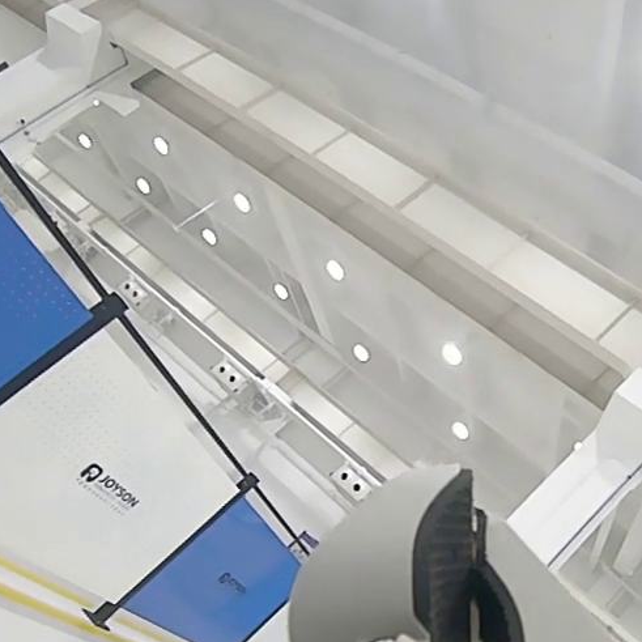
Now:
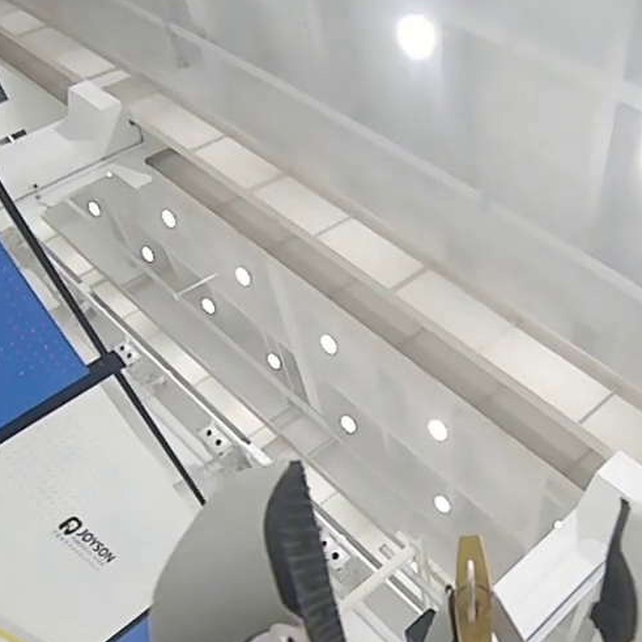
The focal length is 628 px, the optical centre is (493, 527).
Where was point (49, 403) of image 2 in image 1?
[57, 350]
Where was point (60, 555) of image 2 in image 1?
[85, 501]
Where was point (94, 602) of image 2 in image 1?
[124, 545]
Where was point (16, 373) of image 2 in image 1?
[20, 322]
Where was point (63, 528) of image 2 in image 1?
[85, 476]
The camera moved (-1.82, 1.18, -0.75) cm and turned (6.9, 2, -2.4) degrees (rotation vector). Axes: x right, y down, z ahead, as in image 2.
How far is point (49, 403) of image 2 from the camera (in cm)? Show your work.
Match in image 1: (57, 350)
Lens distortion: too large to triangulate
Depth by eye ≈ 226.0 cm
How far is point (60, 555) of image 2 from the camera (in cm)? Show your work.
Match in image 1: (85, 501)
Lens distortion: too large to triangulate
Depth by eye ≈ 270.9 cm
